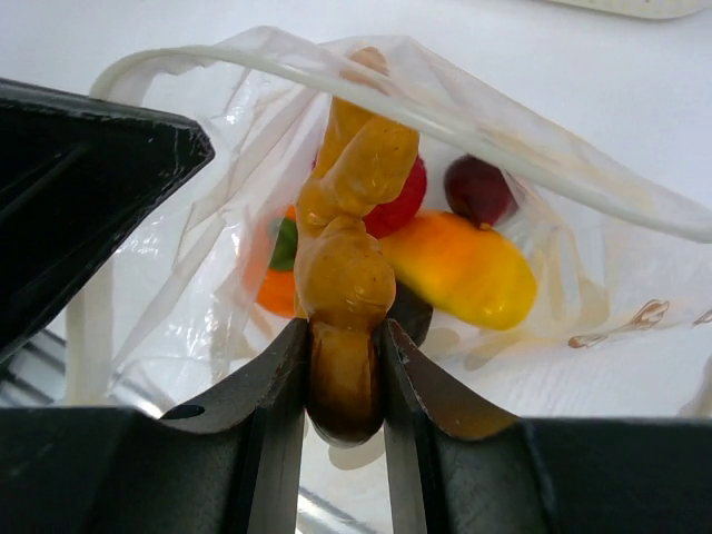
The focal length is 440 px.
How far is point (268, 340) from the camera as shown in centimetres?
32.3

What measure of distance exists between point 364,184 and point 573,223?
0.751ft

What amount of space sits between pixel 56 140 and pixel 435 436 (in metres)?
0.108

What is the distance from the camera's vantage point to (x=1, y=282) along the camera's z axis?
0.338 ft

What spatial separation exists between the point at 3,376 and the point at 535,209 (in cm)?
45.7

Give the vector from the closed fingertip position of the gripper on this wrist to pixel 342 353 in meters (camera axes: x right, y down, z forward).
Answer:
(0.000, 0.003, -0.029)

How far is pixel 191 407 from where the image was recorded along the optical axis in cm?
7.6

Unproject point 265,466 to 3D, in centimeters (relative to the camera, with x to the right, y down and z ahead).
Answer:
(-1.5, 3.2, 7.0)

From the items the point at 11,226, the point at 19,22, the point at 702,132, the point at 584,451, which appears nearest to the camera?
the point at 584,451

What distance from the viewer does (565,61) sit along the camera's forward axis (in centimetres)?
32.2

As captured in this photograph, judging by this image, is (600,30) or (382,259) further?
(600,30)

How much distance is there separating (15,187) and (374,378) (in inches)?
3.91

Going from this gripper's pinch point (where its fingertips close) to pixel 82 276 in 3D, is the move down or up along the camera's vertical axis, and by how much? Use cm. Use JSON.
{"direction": "up", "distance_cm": 1.9}

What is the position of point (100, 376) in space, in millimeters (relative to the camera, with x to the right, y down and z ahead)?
(-211, 87, 356)

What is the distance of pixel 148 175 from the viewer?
122mm

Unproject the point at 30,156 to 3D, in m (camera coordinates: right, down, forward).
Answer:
(-0.076, -0.027, 0.100)

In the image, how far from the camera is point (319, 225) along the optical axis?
15.3cm

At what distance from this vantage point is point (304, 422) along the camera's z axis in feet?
0.409

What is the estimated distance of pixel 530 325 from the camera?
303 mm

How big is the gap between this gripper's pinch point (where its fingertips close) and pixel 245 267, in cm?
20.9

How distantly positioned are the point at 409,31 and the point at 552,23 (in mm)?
108

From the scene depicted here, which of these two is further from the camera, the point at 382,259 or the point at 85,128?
the point at 382,259

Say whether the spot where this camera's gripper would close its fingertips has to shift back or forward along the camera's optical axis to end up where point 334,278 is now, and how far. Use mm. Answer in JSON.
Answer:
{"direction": "back", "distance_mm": 23}

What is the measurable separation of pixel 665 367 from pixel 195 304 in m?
0.344

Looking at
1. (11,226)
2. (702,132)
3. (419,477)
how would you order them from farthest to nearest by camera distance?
(702,132)
(11,226)
(419,477)

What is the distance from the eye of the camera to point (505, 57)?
33.0 cm

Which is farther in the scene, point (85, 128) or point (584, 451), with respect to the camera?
point (85, 128)
